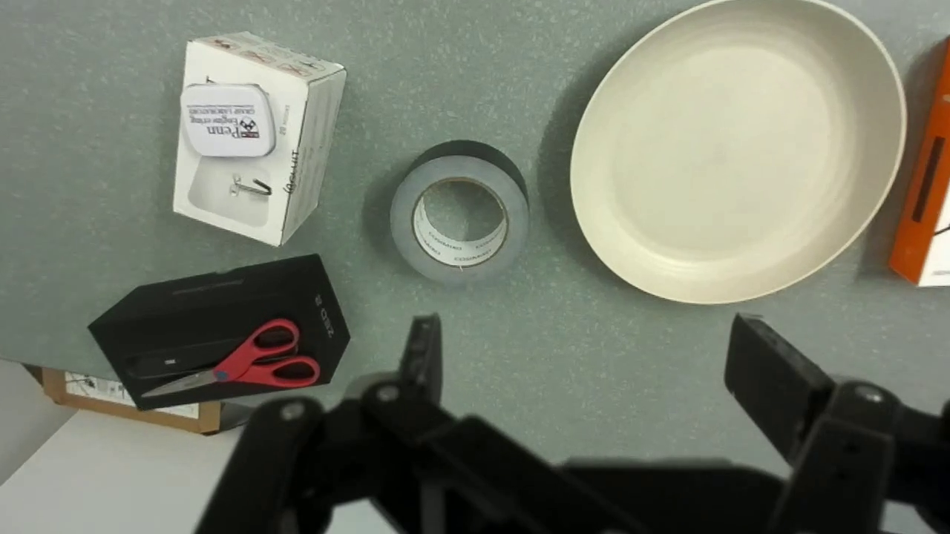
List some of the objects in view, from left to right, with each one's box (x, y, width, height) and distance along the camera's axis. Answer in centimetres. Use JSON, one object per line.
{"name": "brown cardboard box", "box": [37, 368, 215, 67], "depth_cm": 85.6}
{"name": "black box", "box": [88, 254, 262, 155], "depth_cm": 49.1}
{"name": "red scissors", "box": [142, 318, 177, 79], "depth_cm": 49.0}
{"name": "white cardboard box", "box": [174, 32, 172, 214], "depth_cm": 41.2}
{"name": "gray duct tape roll", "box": [390, 141, 139, 143], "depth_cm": 48.2}
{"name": "beige round plate", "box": [571, 0, 335, 304], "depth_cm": 45.8}

